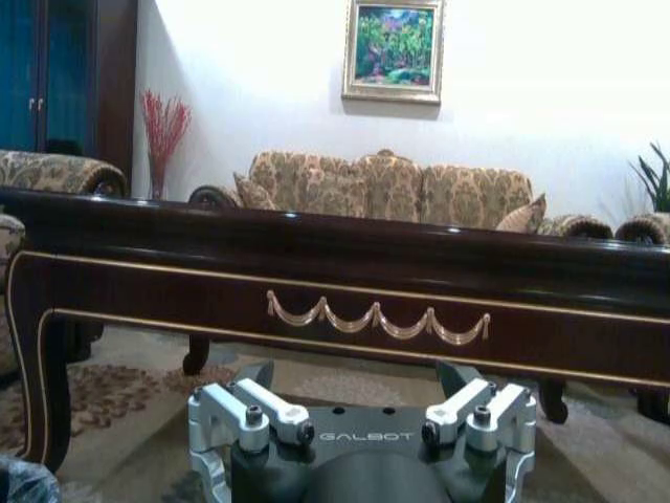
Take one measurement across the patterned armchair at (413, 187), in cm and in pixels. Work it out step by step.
Physical span ≈ 198.5 cm
Edge pixels: (248, 174), (532, 197)
Span in pixels = √((532 − 248)² + (197 − 174)²) = 285 px
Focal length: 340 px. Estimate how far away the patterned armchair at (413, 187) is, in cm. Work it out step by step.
Depth = focal length × physical span / span in pixels = 340 × 198.5 / 285 = 236.8 cm
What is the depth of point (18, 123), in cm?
256.8
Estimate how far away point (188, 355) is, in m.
1.443
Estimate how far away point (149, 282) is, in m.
0.730
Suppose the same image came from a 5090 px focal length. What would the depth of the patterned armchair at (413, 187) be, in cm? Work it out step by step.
Depth = focal length × physical span / span in pixels = 5090 × 198.5 / 285 = 3545.1 cm
